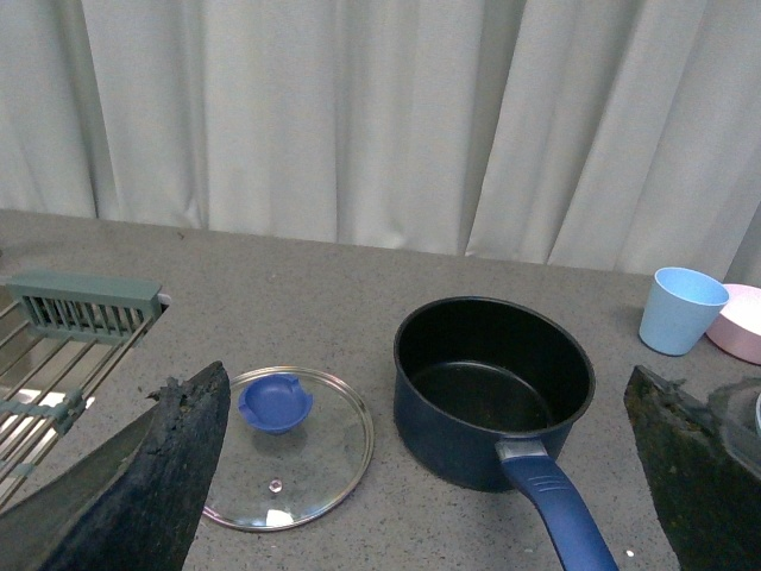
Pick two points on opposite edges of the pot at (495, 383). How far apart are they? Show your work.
True span ≈ 13.2 cm
Opposite edges: (408, 448), (569, 429)
Span in the image = √((569 - 408)² + (448 - 429)²) = 162 px
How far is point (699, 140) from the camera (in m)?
0.601
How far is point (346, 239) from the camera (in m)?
0.745
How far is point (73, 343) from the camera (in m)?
0.620
